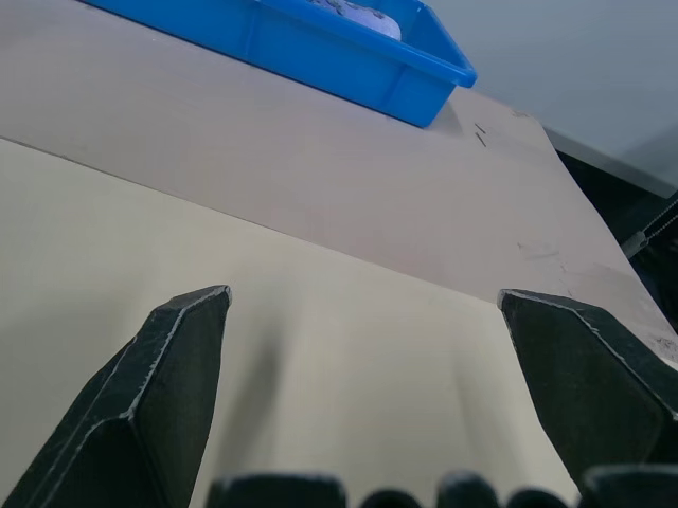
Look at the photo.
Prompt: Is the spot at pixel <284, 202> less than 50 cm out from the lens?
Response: Yes.

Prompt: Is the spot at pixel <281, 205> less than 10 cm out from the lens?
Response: No.

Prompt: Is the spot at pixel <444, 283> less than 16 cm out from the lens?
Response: No.

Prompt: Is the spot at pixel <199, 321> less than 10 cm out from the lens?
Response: Yes.

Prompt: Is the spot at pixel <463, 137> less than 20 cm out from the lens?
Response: No.

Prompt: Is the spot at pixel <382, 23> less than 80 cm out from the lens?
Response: Yes.

